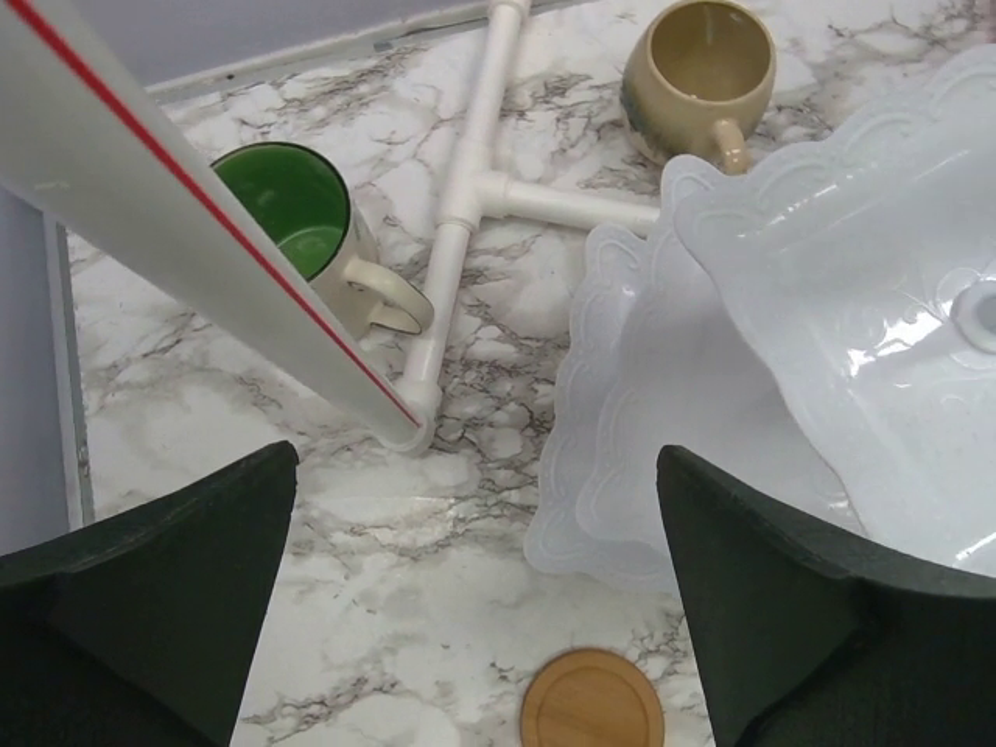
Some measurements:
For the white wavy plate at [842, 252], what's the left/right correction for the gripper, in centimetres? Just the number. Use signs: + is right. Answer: 10.8
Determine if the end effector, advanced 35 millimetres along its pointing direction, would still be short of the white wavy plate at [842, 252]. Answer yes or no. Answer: yes
